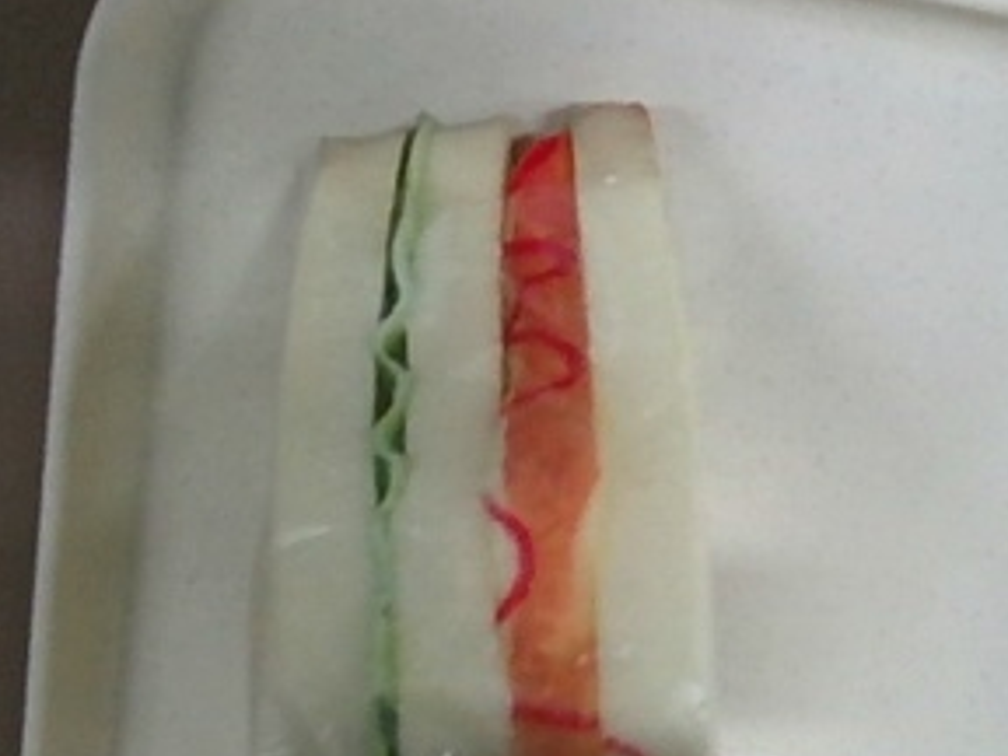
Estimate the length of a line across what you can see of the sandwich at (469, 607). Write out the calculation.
True size ≈ 5.1 cm
Edge pixels: (261, 614), (708, 601)
Apparent size = √((708 − 261)² + (614 − 601)²) = 447 px
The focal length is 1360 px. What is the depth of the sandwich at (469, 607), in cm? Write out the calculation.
Distance from the camera = focal length × true size / apparent size = 1360 × 5.1 / 447 = 15.5 cm
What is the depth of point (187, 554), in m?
0.206
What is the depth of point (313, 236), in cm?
18.7
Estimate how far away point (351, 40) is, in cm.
18.7
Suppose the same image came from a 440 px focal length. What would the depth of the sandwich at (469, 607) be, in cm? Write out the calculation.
Distance from the camera = focal length × true size / apparent size = 440 × 5.1 / 447 = 5.0 cm
